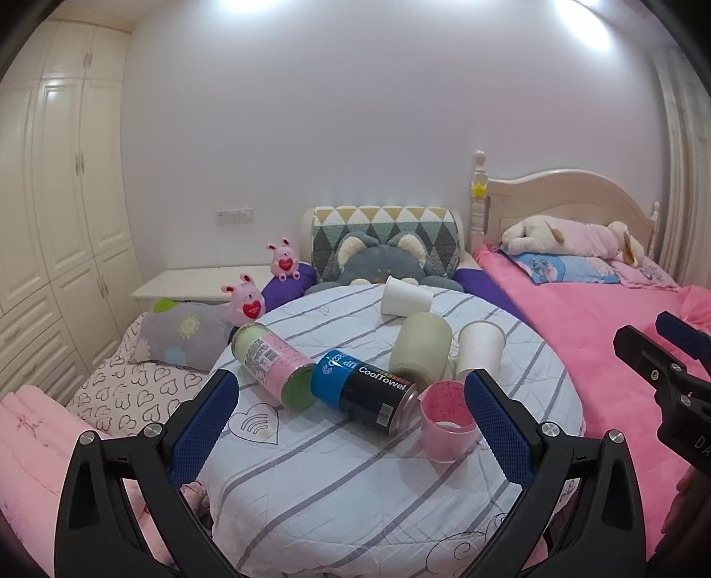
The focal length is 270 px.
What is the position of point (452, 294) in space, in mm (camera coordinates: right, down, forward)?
(227, 4, 572)

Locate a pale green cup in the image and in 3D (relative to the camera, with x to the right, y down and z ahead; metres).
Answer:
(420, 347), at (0.086, 0.066, 0.318)

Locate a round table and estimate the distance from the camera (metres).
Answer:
[356,489], 0.210 metres

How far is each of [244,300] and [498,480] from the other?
2.278ft

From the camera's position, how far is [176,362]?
96.6 cm

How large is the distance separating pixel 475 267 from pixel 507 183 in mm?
490

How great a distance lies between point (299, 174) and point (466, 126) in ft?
2.856

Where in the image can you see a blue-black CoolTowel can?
[365,396]

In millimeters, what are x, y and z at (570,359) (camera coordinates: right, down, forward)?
(590, 177, 536)

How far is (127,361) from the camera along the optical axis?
96.3 centimetres

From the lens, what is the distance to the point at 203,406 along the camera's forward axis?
7.9cm

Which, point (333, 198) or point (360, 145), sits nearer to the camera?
point (360, 145)

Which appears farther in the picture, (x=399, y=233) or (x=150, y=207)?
(x=150, y=207)

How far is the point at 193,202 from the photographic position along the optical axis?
1367 millimetres

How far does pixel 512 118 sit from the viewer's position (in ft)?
3.289

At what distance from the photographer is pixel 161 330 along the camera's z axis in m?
1.005

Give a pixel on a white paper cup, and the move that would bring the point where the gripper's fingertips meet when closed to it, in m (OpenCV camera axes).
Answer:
(478, 349), offset (0.162, 0.037, 0.181)

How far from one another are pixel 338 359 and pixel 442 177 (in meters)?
1.193

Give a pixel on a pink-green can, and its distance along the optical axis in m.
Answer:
(276, 365), 0.299 m

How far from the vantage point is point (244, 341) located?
0.345 m

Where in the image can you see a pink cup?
(445, 420)

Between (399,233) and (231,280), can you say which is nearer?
(399,233)

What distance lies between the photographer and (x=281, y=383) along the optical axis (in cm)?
28.3
